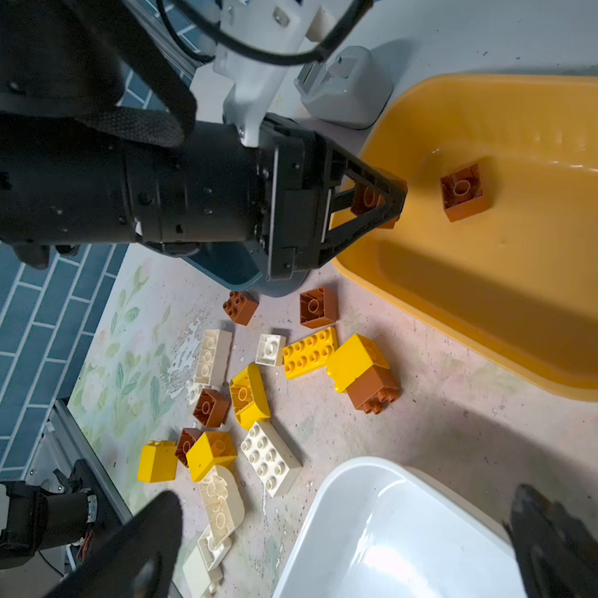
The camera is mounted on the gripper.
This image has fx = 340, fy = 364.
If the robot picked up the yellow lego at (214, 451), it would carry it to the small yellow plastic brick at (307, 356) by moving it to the right in the frame.
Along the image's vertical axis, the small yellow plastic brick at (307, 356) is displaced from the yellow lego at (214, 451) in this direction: up.
